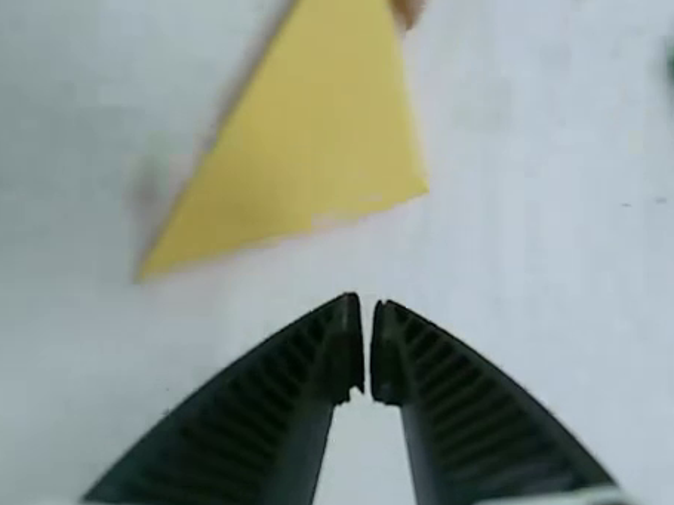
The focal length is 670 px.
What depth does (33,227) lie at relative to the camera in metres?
0.17

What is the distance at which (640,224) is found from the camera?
0.20 meters

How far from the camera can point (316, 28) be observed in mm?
171

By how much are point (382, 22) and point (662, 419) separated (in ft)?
0.49

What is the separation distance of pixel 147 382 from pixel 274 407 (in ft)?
0.29

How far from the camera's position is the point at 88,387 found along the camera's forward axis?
0.18 m

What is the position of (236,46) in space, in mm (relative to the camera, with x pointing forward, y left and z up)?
(170, 26, 52)

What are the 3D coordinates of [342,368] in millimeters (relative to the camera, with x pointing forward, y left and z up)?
(120, -1, -20)

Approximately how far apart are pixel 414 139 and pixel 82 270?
0.301 feet

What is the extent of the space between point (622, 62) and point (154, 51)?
13.1 cm

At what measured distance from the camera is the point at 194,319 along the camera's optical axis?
7.08 inches

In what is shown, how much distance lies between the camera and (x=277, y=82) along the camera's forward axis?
17.2 cm

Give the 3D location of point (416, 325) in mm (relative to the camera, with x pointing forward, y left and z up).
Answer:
(120, -14, -13)

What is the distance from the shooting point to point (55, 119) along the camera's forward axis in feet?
0.54

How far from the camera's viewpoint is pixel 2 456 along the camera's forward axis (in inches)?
6.88

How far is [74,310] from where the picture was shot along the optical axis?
0.17 m

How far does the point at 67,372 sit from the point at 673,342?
17.6 centimetres

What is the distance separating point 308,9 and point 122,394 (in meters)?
0.11
